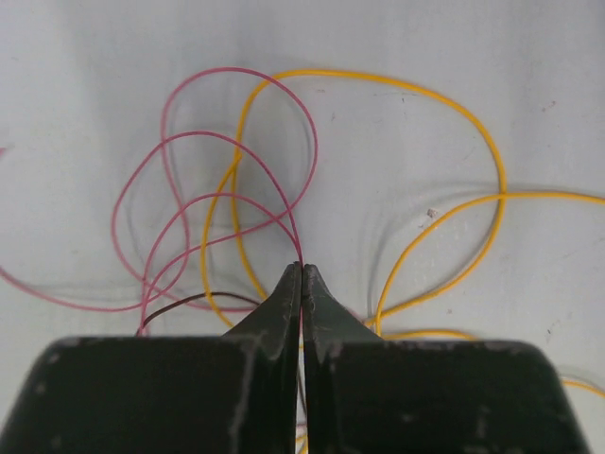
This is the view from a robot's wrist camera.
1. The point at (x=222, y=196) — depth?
15.6cm
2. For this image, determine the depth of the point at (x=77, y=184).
15.7cm
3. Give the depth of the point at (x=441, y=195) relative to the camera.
15.3cm
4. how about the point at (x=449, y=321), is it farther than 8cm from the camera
yes
